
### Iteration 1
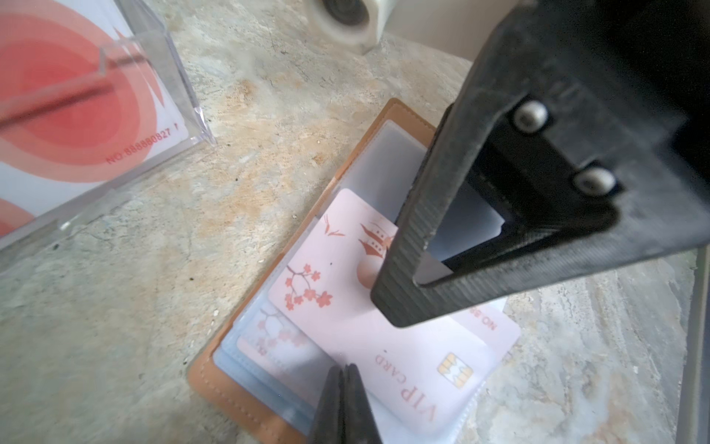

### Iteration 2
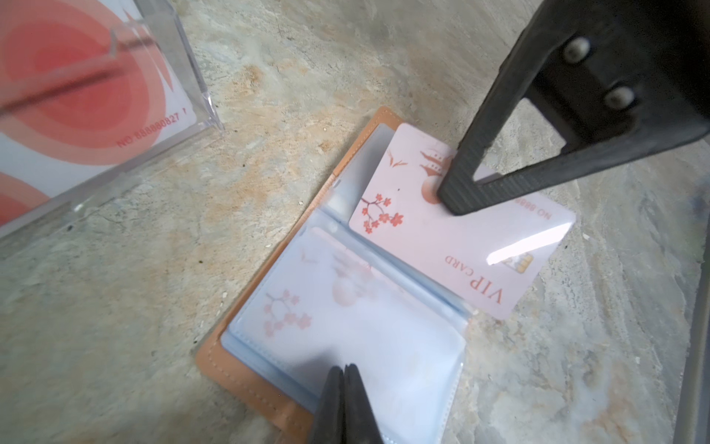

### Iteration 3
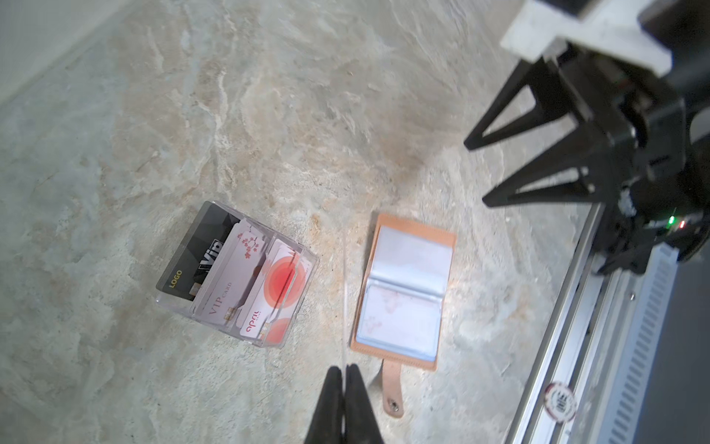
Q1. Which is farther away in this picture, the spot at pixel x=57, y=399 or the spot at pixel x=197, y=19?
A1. spot at pixel x=197, y=19

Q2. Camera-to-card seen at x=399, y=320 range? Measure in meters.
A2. 0.294

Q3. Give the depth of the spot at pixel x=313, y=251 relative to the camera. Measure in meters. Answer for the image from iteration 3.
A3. 0.302

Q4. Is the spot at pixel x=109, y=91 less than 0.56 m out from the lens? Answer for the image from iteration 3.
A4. Yes.

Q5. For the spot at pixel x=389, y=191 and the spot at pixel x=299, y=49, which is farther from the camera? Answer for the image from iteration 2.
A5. spot at pixel x=299, y=49

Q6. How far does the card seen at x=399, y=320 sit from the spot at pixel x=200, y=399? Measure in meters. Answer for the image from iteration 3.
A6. 0.227

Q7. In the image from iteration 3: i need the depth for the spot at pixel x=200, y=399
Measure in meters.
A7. 0.254

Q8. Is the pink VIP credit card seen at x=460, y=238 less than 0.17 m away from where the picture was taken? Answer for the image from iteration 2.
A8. Yes.

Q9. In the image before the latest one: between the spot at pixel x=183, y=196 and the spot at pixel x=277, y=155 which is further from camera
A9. spot at pixel x=277, y=155

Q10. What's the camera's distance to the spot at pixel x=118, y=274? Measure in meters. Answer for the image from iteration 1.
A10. 0.093

